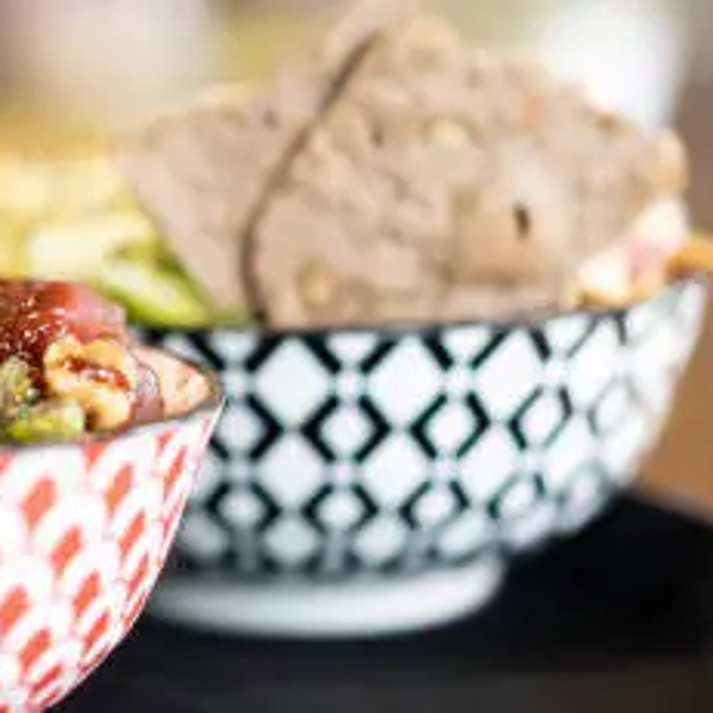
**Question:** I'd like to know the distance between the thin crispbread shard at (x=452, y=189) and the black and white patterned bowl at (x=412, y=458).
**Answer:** About 5.5 centimetres.

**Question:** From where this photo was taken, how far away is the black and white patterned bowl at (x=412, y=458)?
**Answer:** About 53.3 centimetres.

